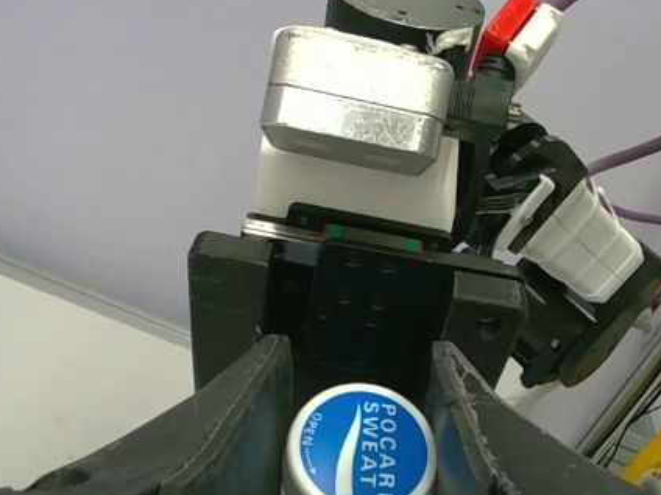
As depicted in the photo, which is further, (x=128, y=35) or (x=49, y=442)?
(x=128, y=35)

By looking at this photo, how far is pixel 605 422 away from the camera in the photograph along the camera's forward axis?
2.910ft

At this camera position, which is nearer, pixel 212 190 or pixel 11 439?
pixel 11 439

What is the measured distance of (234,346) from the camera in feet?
0.644

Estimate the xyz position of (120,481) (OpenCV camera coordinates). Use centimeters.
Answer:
(-2.2, 2.5, 7.3)

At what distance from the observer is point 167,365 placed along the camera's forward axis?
88.9cm

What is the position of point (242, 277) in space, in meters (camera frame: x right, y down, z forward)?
(-0.023, 0.008, 0.186)

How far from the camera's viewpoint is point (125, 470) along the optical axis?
7.9cm

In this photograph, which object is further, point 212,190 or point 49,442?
point 212,190

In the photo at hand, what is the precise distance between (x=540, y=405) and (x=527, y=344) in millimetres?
452

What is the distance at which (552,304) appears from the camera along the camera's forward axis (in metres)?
0.513

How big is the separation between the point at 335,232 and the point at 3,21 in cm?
80.7

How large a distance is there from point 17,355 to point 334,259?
0.748 metres

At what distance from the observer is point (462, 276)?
18.9cm

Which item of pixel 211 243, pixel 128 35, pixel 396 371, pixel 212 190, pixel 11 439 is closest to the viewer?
pixel 211 243

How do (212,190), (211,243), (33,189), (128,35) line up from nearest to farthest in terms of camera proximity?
1. (211,243)
2. (128,35)
3. (212,190)
4. (33,189)

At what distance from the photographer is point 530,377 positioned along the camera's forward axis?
0.534 metres

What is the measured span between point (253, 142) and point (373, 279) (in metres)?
0.675

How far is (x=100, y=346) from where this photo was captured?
2.893ft

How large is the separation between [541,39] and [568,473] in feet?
0.409

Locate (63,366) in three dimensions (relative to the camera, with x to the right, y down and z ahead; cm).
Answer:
(-32.2, 14.6, 83.8)

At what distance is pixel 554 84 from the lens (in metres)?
0.783

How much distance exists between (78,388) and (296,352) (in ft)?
2.219
